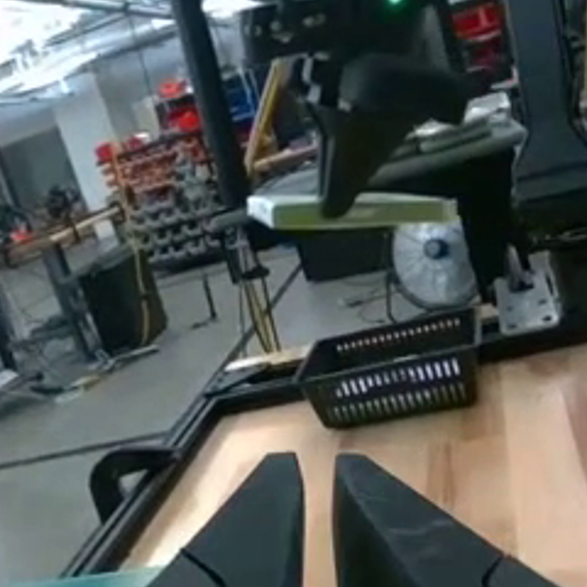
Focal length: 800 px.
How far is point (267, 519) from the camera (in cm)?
8.2
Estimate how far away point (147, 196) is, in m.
5.114
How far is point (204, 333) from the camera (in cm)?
452.9
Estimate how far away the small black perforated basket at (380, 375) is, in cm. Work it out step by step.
True size ≈ 13.9 cm
Opposite edges: (302, 387), (476, 355)
Size in pixels = sqrt((476 - 302)^2 + (387 - 355)^2) = 177 px
Depth = focal length * true size / size in pixels = 800 * 13.9 / 177 = 62.8 cm
